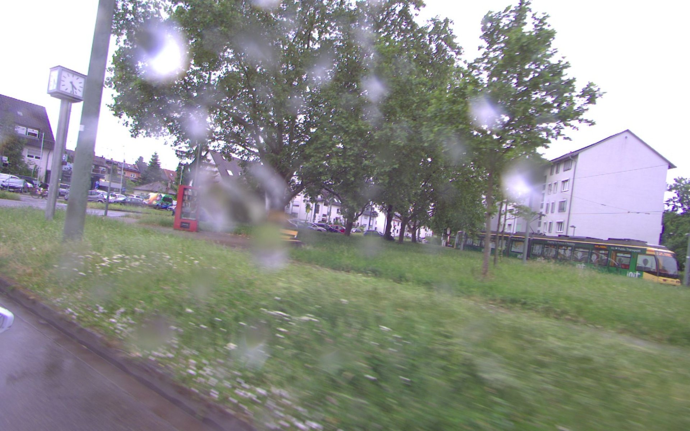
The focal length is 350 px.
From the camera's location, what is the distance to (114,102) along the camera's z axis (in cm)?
1574

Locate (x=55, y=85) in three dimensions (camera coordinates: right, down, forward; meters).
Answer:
(-8.82, -4.08, 10.74)

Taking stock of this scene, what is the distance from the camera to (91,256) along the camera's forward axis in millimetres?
5569

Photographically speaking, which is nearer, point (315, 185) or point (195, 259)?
point (195, 259)

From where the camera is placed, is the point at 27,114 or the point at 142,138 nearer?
the point at 142,138

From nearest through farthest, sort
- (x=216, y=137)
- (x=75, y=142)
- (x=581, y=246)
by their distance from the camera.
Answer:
(x=75, y=142) < (x=216, y=137) < (x=581, y=246)

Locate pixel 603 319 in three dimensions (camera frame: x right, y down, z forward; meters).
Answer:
(5.84, 2.07, 8.08)

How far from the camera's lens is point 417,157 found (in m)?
16.6

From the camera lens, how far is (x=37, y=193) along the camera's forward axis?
40.2 meters

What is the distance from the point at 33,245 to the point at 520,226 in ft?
188

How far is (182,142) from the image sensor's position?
2173 centimetres

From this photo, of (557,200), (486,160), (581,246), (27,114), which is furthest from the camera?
(27,114)

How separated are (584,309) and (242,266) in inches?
313

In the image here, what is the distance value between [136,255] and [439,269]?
11.2m

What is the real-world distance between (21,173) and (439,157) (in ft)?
208

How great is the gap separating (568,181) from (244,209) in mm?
54575

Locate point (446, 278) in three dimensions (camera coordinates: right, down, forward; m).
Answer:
(3.33, 1.71, 11.81)

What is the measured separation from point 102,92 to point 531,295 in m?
11.0

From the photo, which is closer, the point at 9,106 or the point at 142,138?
the point at 142,138

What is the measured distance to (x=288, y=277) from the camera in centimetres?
695

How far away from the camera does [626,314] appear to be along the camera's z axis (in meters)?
8.37

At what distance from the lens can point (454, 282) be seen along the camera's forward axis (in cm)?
1092

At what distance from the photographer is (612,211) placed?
144 feet
